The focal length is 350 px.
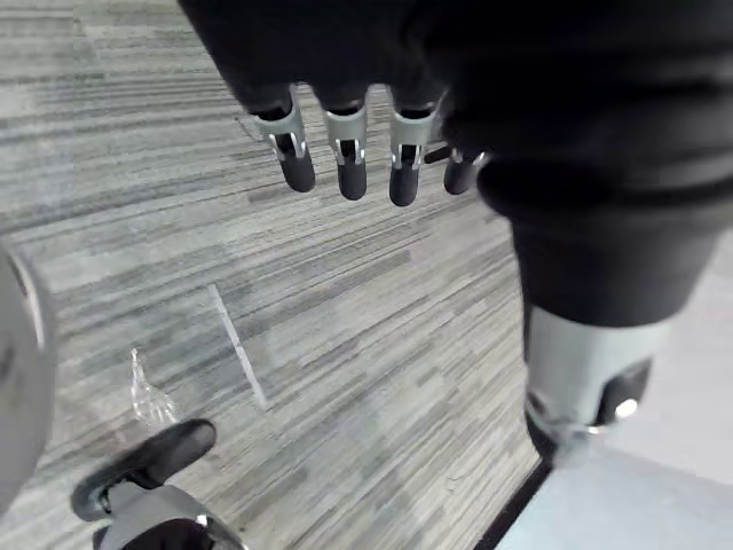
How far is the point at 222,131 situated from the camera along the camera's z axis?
546mm

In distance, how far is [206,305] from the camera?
538mm

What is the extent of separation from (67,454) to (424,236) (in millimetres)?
728

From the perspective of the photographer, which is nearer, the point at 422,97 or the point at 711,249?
the point at 711,249

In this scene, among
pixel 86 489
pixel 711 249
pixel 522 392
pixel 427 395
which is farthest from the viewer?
pixel 522 392

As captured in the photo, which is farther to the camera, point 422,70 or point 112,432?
point 112,432

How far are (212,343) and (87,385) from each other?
157mm

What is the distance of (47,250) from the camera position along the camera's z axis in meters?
0.428

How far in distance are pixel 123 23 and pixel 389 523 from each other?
100.2cm

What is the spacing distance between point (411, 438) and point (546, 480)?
61.6cm

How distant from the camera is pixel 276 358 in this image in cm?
61.0

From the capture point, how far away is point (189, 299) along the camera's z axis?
525 millimetres

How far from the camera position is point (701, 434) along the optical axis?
934 millimetres

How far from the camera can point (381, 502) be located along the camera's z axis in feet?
2.459

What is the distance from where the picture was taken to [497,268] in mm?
1037

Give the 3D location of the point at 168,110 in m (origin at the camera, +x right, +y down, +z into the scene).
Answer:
(-0.301, -0.253, 0.503)

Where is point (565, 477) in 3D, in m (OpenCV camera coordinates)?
(0.598, 0.607, 1.096)

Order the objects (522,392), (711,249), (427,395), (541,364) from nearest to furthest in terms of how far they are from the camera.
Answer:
(711,249)
(541,364)
(427,395)
(522,392)

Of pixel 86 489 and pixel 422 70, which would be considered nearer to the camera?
pixel 422 70

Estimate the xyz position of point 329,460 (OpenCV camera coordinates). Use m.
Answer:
(-0.092, 0.341, 0.676)

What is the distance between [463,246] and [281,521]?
0.732m

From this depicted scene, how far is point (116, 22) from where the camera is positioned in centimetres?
46.7

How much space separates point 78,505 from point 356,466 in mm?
448
